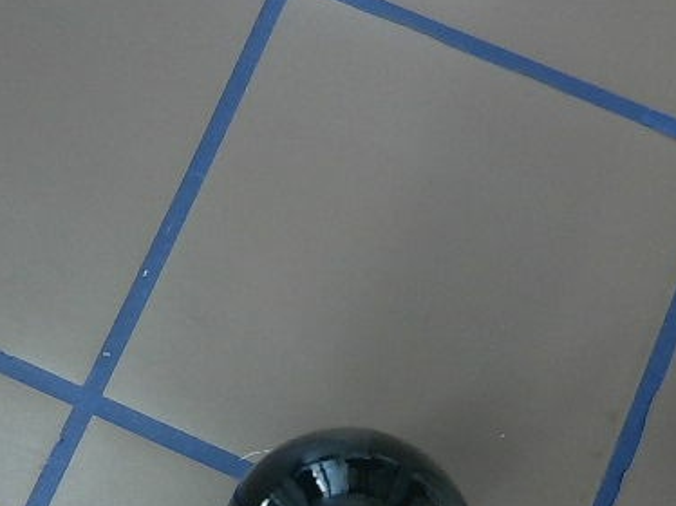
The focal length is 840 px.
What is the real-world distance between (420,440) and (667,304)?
0.450 feet

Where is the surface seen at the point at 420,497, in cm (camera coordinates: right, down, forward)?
(1.9, 5.7, 19.4)

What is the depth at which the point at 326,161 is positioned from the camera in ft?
1.372

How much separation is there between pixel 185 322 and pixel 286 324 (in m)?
0.049

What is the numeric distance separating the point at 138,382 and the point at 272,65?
0.562ft

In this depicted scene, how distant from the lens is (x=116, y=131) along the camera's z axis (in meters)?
0.416

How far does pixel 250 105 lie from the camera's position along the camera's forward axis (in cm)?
42.2

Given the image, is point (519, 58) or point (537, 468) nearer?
point (537, 468)

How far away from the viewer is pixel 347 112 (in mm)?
424

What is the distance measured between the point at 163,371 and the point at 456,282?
14.8 cm

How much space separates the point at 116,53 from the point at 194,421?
0.190 meters

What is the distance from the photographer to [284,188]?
41.4 cm

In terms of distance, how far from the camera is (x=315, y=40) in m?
0.430

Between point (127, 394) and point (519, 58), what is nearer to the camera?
point (127, 394)

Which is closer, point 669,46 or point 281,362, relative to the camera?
point 281,362

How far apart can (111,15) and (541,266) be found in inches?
9.86

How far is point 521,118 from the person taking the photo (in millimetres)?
427

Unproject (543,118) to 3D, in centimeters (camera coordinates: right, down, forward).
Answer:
(10.2, -6.7, 42.8)

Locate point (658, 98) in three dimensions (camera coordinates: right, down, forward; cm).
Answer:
(16.1, -7.7, 43.3)

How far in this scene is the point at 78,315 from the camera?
1.303ft

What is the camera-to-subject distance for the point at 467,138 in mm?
424
